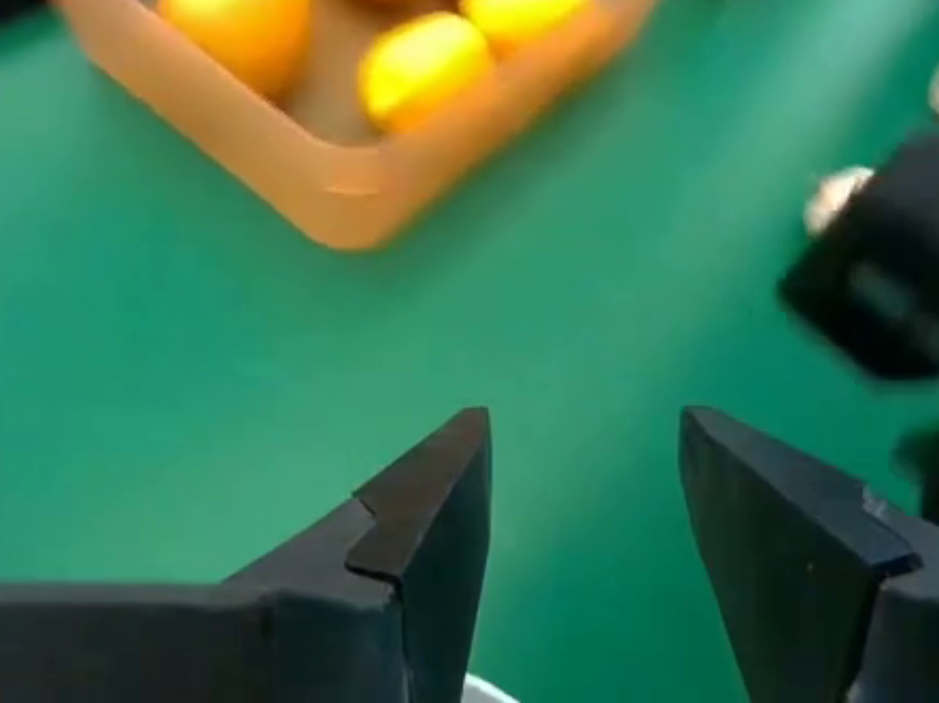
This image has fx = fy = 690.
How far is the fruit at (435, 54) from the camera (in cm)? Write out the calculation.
True span: about 6.1 cm
Edge pixels: (364, 106), (474, 26)
Span in the image = sqrt((474 - 364)^2 + (106 - 26)^2) = 136 px
Distance = focal length * true span / span in the image = 690 * 6.1 / 136 = 30.9 cm
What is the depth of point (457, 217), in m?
0.304
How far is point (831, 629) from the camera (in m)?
0.064
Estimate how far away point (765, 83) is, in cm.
40.7
